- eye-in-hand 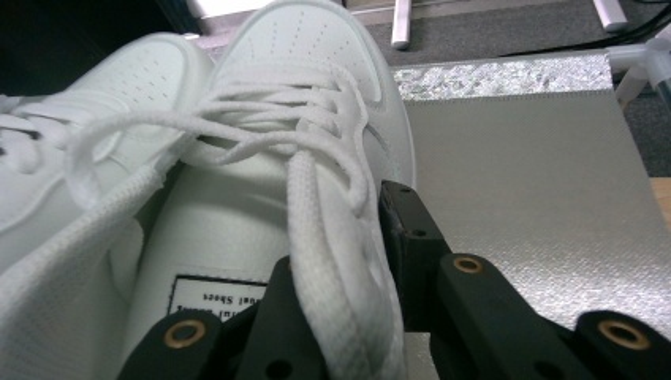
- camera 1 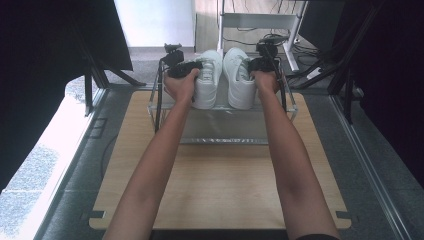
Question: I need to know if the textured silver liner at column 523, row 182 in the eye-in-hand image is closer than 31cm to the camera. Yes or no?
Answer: Yes.

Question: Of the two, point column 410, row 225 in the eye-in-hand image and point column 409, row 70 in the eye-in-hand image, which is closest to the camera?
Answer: Point column 410, row 225 in the eye-in-hand image.

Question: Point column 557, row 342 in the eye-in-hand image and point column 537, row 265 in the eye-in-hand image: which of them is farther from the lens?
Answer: Point column 537, row 265 in the eye-in-hand image.

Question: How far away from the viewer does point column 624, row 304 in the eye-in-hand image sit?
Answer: ~13.2cm.

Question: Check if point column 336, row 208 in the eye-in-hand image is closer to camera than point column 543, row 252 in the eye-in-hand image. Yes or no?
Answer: Yes.

